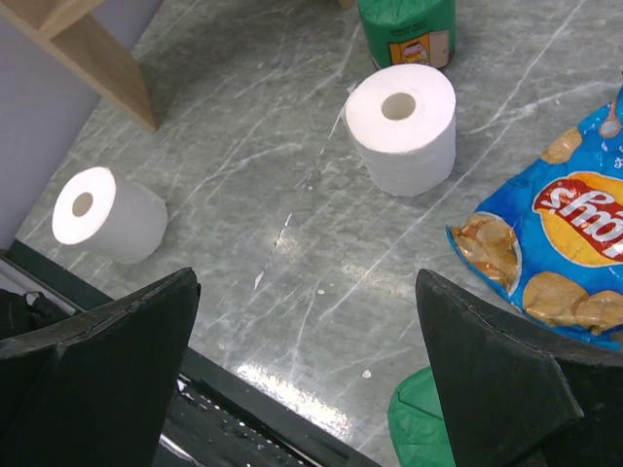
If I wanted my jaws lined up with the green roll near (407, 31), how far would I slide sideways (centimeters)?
I need to move sideways to line up with the green roll near (407, 31), and the move is 10.4 cm right.

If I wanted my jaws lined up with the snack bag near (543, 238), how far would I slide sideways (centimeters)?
I need to move sideways to line up with the snack bag near (543, 238), and the move is 22.5 cm right.

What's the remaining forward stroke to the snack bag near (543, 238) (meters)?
In the gripper's forward direction, the gap from the tips to the snack bag near (543, 238) measures 0.154 m.

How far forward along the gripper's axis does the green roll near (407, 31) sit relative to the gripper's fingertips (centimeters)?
The approach-axis offset between the TCP and the green roll near (407, 31) is 37.6 cm.

